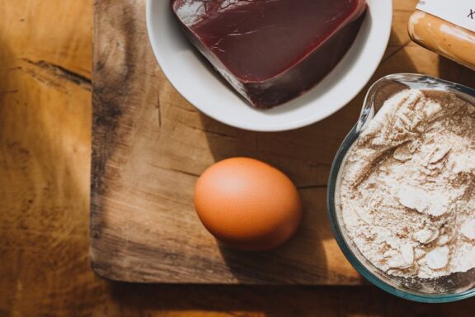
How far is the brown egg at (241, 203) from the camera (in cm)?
57.3
